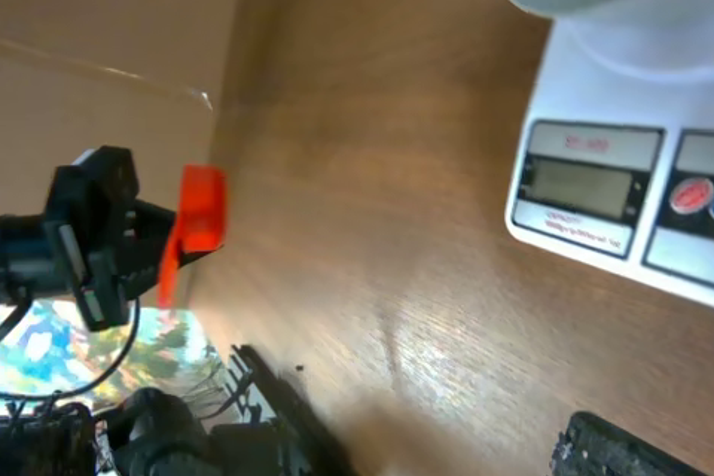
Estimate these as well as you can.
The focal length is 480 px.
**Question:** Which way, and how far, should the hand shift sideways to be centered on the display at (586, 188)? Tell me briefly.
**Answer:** Best guess: 11.7 centimetres right.

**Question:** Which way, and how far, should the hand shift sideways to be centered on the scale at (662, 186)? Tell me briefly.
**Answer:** Best guess: 13.3 centimetres right.

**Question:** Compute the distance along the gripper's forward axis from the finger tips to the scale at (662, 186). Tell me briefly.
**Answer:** 11.8 centimetres along the approach axis.

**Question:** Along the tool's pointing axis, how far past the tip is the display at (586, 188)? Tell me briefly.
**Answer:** About 14.6 centimetres, forward only.

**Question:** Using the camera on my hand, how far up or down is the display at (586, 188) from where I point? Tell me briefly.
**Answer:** 0.7 centimetres up relative to the gripper axis.

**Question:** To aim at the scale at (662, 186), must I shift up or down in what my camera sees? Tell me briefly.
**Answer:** Up.

